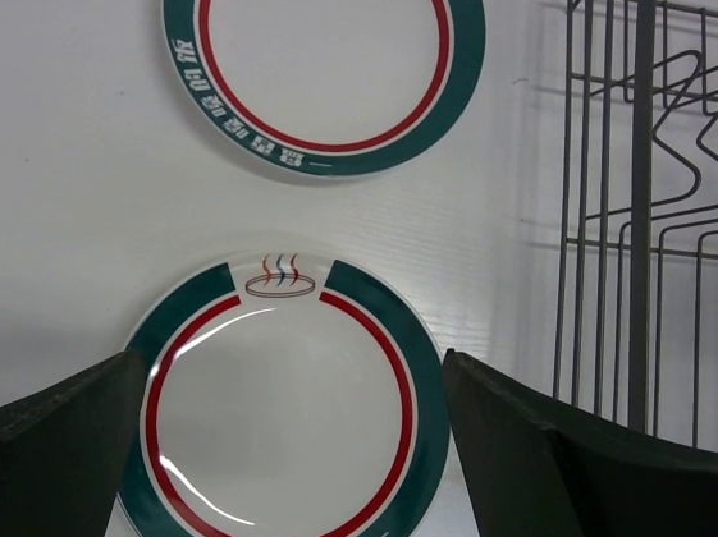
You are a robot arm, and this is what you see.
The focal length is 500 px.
In a top-bottom mirrored copy of this photo, which side shows the rack at (671, 41), right or left? right
If I push the rack at (671, 41) from its right side, will it move away from the centre or toward the centre of the photo? toward the centre
